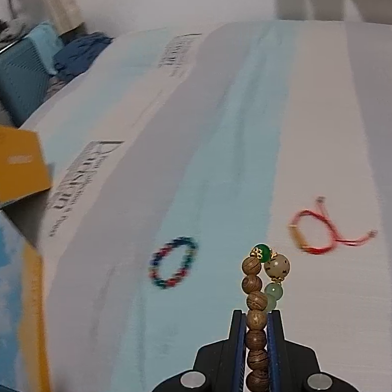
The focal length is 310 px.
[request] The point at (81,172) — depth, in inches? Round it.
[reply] 23 in.
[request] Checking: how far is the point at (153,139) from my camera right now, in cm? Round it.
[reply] 61 cm.
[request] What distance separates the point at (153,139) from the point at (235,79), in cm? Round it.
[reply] 28 cm.
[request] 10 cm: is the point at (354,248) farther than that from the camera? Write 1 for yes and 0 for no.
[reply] 1
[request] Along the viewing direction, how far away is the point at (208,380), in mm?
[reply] 68 mm.
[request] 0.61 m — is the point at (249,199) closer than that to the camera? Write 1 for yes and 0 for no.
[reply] 1
